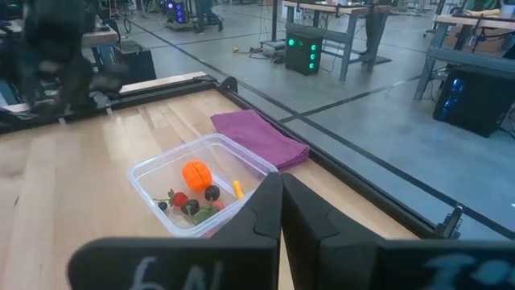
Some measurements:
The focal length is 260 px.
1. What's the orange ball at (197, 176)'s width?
Roughly 4 cm.
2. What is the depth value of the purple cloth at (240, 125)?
Roughly 60 cm from the viewpoint.
